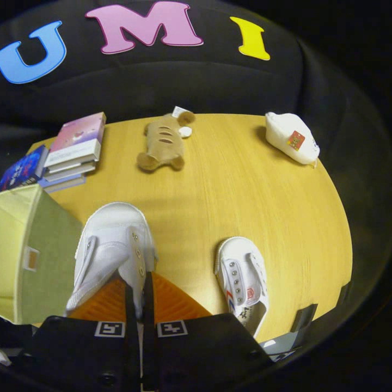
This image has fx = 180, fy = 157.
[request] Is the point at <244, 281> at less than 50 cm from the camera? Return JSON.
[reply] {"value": true}
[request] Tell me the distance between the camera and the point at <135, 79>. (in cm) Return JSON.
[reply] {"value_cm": 48.6}
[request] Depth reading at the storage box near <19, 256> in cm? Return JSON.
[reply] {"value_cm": 13.1}
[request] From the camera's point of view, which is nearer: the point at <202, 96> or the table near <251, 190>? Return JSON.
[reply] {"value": "table near <251, 190>"}
